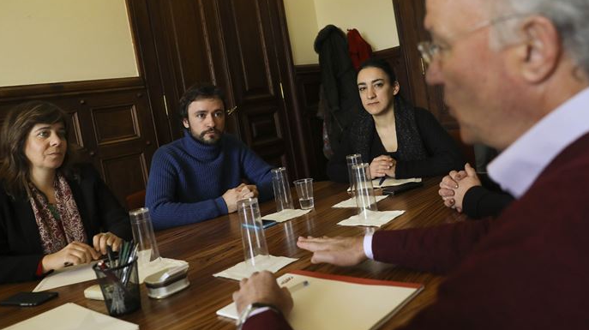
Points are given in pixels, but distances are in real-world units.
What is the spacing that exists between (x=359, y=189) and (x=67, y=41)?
8.28ft

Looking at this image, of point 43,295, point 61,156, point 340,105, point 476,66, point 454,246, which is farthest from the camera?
point 340,105

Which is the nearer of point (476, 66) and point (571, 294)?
point (571, 294)

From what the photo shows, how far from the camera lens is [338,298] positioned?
2.96 ft

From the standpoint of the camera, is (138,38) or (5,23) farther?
(138,38)

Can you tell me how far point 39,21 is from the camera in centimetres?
300

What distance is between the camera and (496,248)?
519mm

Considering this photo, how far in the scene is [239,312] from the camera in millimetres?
844

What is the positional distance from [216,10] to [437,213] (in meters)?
3.14

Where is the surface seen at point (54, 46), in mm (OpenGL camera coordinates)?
(-1557, 769, -3055)

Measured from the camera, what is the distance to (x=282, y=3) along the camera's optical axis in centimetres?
447

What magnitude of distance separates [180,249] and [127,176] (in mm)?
2031

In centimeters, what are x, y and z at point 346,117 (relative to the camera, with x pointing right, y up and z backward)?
(49, 44, -435)

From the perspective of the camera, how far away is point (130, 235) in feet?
6.48

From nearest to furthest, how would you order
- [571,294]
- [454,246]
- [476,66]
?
[571,294] < [476,66] < [454,246]

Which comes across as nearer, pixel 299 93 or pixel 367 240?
pixel 367 240

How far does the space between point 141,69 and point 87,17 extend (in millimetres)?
490

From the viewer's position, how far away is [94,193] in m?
2.15

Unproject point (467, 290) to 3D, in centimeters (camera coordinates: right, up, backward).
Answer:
(19, -13, -51)

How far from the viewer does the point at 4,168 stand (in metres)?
1.97

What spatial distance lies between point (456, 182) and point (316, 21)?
3831mm

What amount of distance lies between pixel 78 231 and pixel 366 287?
153 centimetres

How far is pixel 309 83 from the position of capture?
15.3 ft
